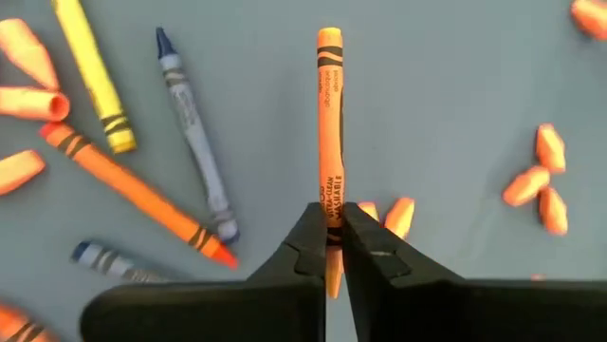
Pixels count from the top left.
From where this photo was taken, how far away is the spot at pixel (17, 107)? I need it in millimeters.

109 mm

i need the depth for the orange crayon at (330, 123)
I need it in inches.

3.8 in

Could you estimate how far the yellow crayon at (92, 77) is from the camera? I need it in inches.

4.5 in

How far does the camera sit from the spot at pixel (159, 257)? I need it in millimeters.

134 mm

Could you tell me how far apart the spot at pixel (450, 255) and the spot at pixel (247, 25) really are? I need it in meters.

0.156 m

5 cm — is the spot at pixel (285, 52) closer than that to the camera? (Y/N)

N

